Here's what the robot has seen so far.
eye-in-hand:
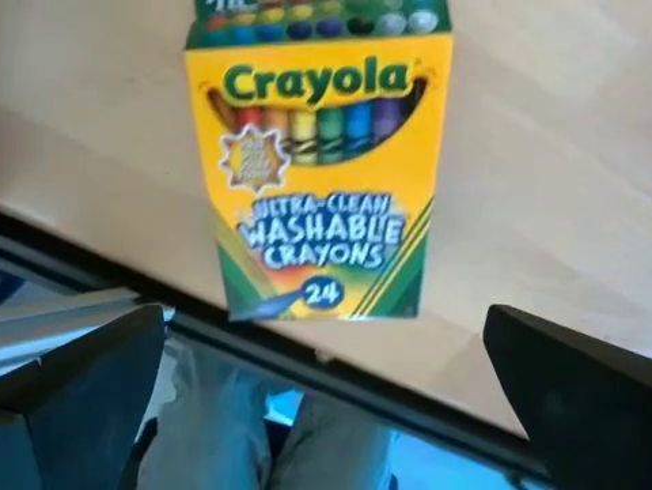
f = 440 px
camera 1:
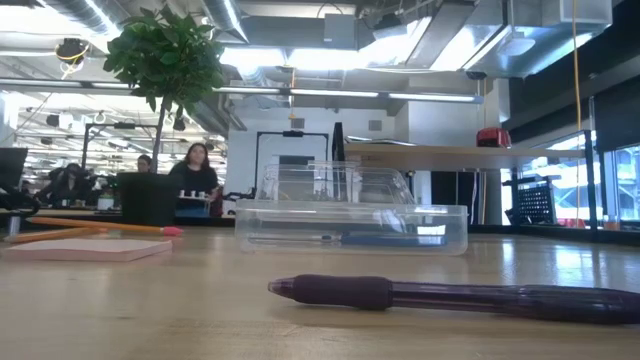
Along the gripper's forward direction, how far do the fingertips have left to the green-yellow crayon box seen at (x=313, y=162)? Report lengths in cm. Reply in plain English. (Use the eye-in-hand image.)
The green-yellow crayon box seen at (x=313, y=162) is 3.9 centimetres ahead.
